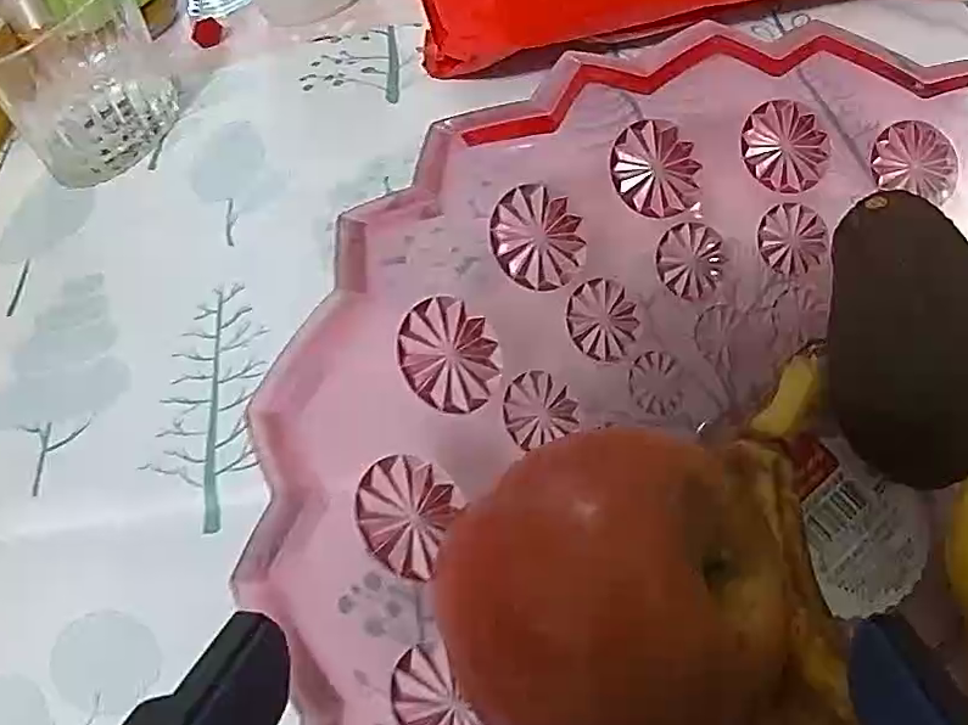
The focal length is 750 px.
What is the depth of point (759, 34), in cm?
31.2
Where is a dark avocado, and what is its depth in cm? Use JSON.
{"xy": [925, 344], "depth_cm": 16.9}
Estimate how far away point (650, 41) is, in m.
0.298
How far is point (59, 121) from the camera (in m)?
0.259
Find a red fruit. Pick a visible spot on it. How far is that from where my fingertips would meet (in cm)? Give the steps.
Where the fingertips would meet: pixel (557, 615), depth ~ 13.1 cm
Red fruit: pixel (614, 591), depth ~ 11.7 cm
Forward = object depth - fingertip depth = 11.7 - 13.1 = -1.4 cm
Right of the fingertips ~ 0.9 cm
Down from the fingertips ~ -0.7 cm
Distance = sqrt(forward**2 + right**2 + down**2) = sqrt((-1.4)**2 + 0.9**2 + (-0.7)**2) = 1.8 cm
